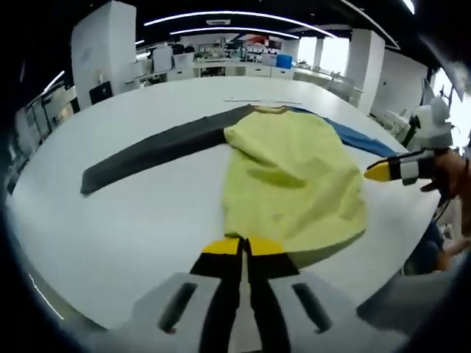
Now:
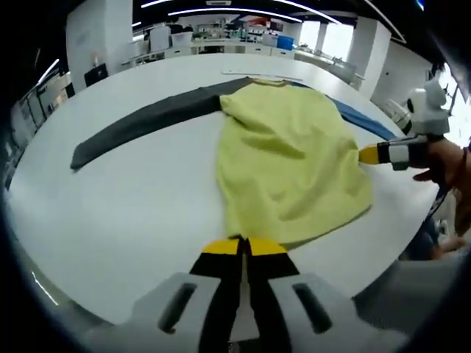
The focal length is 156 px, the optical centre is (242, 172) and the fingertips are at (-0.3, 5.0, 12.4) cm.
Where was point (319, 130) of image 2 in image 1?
[319, 158]
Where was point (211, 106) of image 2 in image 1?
[216, 138]
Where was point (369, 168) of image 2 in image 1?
[368, 193]
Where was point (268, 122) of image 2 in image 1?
[270, 153]
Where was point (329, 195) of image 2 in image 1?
[326, 219]
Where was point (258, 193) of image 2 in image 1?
[261, 219]
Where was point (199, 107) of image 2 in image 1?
[204, 139]
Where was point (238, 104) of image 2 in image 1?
[242, 137]
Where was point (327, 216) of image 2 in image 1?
[324, 237]
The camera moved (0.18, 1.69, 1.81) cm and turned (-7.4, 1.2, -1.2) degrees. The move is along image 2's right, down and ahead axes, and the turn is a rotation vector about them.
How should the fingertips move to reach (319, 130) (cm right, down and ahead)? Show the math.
Same point in image 1: (319, 158)
Lens distortion: too large to triangulate
Depth by eye ≈ 21.8 cm
Right of the camera ≈ 12.3 cm
Down from the camera ≈ -6.7 cm
Offset = (right, down, depth) - fingertips = (12.3, -6.7, 21.8) - (-0.3, 5.0, 12.4) = (12.6, -11.7, 9.4) cm
Between the fingers? no
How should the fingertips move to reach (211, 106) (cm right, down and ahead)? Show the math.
Same point in image 1: (216, 138)
Lens distortion: small
Corrected for the turn = (216, 138) rotated by (7.4, -1.2, 1.2) degrees = (213, 115)
Disparity in y = 115 - 106 = 9 px, too small to triangulate
Depth by eye ≈ 25.5 cm
Right of the camera ≈ -5.5 cm
Down from the camera ≈ -11.8 cm
Offset = (right, down, depth) - fingertips = (-5.5, -11.8, 25.5) - (-0.3, 5.0, 12.4) = (-5.2, -16.8, 13.1) cm
Between the fingers? no
